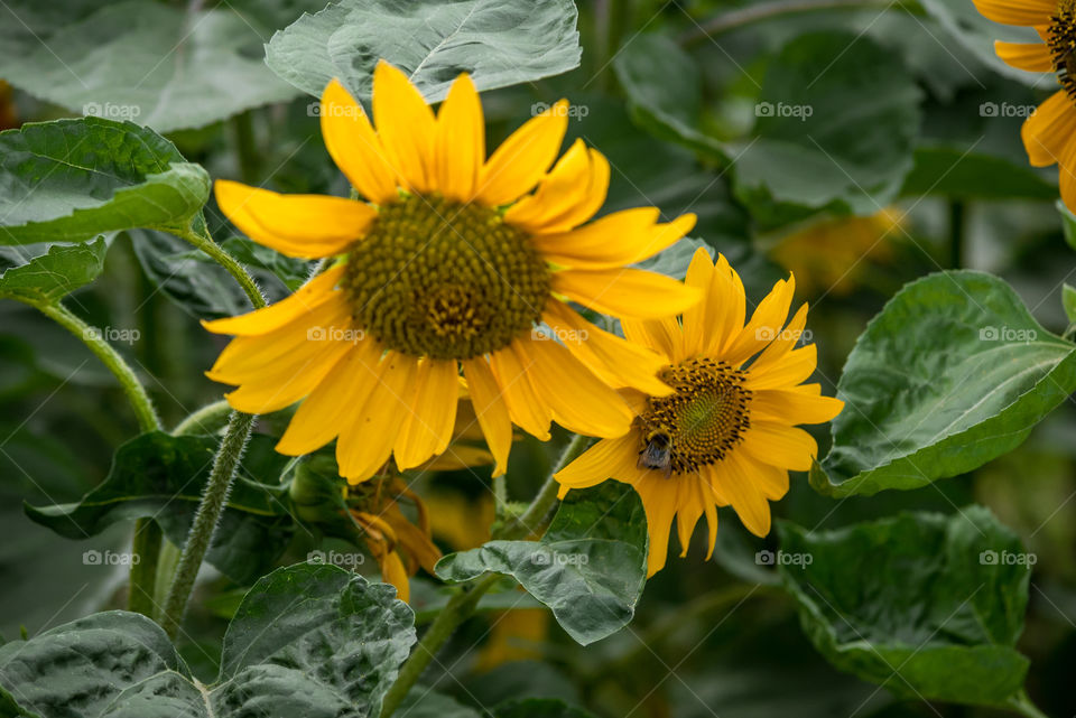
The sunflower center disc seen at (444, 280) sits 19.5 inches from the camera.
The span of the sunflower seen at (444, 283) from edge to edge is 6.3 inches.
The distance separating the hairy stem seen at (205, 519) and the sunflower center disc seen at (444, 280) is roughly 4.9 inches.
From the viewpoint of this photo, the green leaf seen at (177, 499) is 23.0 inches away.
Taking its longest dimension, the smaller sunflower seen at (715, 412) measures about 4.6 inches.
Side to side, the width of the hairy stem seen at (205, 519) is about 0.3 inches.
